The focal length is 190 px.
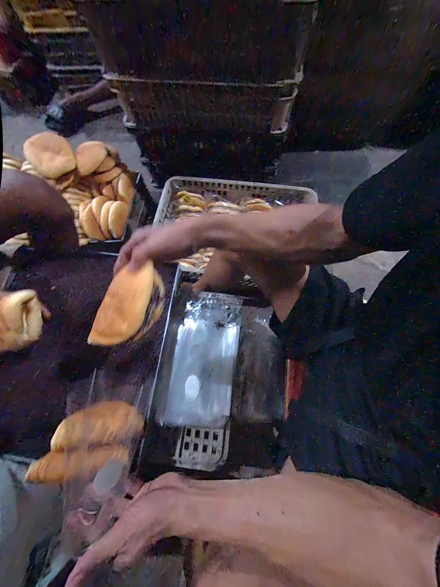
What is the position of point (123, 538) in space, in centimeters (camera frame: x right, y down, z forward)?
(-10.7, 27.1, 21.3)

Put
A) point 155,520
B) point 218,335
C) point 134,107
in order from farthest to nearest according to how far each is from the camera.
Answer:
point 134,107 > point 218,335 > point 155,520

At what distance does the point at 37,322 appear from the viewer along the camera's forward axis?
33.4 centimetres

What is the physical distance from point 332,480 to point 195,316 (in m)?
0.364

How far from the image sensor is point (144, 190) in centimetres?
87.1

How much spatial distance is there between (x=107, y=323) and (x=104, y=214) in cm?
59.9

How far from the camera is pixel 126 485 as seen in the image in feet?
0.913

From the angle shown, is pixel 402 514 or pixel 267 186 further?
pixel 267 186

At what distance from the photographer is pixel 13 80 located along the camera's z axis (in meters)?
1.041

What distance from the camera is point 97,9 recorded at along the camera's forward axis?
582 mm

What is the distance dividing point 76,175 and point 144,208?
0.838 feet

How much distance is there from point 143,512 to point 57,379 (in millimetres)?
409

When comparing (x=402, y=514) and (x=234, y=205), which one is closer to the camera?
(x=402, y=514)

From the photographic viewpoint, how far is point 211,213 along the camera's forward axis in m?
0.814

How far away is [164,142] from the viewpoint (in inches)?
31.44

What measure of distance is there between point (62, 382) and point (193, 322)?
14.59 inches

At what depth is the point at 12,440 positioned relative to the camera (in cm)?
40.9

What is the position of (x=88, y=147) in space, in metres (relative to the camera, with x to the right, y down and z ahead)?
(-0.460, -0.510, 0.673)

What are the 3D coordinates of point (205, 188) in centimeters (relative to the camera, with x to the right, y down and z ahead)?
(-6.2, -45.3, 83.7)

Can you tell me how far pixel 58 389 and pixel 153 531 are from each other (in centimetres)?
42.7

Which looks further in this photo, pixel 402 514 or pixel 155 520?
pixel 155 520

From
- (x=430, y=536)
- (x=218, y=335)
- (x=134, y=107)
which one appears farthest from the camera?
(x=134, y=107)

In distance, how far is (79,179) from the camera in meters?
0.746
